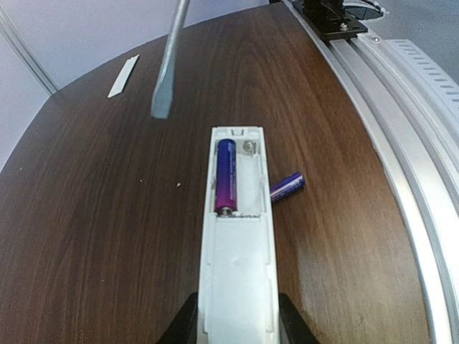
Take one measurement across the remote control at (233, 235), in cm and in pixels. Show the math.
Real size ≈ 2.8 cm
Opposite edges: (202, 235), (273, 235)
Apparent size = 273 - 202 = 71 px
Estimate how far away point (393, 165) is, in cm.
14.3
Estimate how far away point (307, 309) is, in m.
0.113
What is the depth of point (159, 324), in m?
0.128
